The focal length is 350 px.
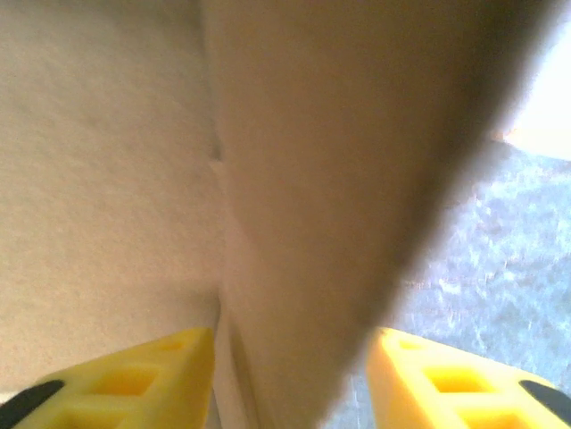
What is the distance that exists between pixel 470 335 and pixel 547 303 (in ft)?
0.197

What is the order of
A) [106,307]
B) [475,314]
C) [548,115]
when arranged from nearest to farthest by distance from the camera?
[106,307] → [475,314] → [548,115]

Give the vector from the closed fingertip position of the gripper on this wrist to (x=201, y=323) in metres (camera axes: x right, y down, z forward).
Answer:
(-0.039, 0.015, 0.061)

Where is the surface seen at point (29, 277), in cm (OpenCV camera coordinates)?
(-11.4, 2.9, 15.1)

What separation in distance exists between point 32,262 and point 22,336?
0.108 ft

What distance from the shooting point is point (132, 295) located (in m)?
0.156

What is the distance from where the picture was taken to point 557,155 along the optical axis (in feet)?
0.936

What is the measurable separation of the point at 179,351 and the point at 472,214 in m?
0.209

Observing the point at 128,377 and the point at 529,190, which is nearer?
the point at 128,377

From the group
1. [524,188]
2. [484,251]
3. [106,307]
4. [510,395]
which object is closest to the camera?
[510,395]

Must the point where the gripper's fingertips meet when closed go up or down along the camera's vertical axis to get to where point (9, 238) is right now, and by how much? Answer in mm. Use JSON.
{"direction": "up", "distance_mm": 23}

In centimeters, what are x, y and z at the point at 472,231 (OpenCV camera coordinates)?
(11.5, 1.2, 21.8)

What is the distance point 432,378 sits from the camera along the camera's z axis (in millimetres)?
70

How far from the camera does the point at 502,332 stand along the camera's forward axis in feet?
0.596

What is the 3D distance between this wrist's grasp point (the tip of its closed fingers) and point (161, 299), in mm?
86

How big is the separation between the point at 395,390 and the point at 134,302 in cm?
12.2

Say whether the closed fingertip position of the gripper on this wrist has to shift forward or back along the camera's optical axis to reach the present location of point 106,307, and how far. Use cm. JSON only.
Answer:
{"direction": "forward", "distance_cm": 5.7}

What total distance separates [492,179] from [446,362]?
0.719ft

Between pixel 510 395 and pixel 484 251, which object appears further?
pixel 484 251

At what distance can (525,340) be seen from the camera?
0.182 metres

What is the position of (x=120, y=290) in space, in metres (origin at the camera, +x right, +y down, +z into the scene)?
(-0.076, 0.035, 0.156)

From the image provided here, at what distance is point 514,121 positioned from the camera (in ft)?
0.943

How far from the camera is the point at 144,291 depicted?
0.158 m

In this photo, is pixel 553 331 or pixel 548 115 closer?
pixel 553 331

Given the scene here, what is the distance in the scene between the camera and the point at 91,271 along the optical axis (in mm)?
158

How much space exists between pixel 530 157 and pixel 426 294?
172mm

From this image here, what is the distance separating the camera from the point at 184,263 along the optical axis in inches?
6.65
